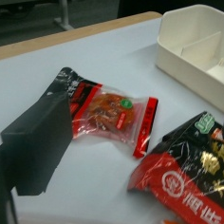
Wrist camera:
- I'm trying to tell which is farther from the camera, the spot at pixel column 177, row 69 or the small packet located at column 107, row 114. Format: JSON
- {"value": "spot at pixel column 177, row 69"}
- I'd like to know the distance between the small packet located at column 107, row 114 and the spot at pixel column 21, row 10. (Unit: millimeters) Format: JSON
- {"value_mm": 2089}
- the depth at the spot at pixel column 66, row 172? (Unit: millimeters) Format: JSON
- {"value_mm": 232}
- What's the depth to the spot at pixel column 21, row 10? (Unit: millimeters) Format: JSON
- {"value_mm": 1960}
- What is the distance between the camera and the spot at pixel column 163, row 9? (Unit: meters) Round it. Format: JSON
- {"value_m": 1.25}
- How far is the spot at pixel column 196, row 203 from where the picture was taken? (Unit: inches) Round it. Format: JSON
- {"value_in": 8}
